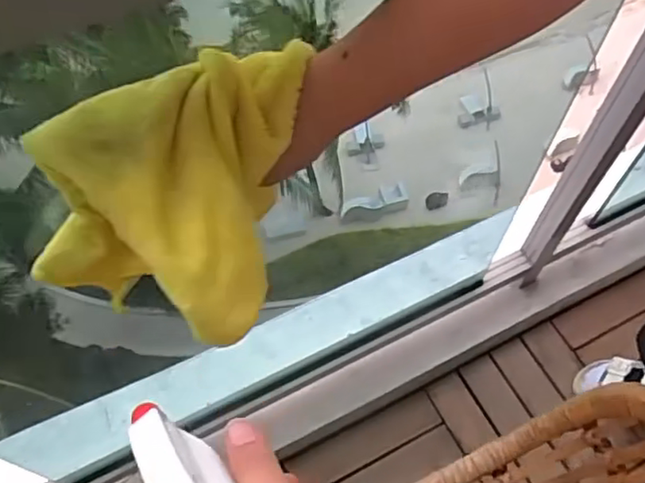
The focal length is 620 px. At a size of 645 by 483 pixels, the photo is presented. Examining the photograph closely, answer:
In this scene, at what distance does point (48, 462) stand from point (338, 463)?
51.1 cm

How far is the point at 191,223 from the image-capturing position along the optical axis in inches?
13.47

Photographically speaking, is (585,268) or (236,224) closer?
(236,224)

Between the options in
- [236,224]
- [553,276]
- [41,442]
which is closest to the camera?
[236,224]

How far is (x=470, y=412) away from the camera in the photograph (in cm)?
120.6

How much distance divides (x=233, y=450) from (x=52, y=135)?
0.20 metres

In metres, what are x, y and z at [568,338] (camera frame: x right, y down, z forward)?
(0.506, 0.200, 1.281)

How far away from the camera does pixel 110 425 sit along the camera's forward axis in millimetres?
1163

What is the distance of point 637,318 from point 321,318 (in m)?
0.66

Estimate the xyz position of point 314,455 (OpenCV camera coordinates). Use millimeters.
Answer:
(-15, 393, 1142)

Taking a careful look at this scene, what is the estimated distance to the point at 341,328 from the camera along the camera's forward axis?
132.0cm

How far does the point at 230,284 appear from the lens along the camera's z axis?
1.159ft

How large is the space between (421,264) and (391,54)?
1.06m

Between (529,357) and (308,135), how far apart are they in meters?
1.01

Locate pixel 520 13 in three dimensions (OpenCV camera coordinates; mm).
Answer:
(112, -129, 353)

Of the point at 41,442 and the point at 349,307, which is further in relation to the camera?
the point at 349,307

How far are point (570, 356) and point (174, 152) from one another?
3.679 feet

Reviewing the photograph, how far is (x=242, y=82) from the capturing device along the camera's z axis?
1.250 feet

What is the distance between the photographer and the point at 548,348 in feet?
4.16

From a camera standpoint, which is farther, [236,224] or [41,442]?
[41,442]

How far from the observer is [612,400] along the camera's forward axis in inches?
14.64

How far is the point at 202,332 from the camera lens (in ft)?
1.14

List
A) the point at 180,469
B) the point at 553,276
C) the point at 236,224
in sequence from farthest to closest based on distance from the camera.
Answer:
the point at 553,276 → the point at 236,224 → the point at 180,469
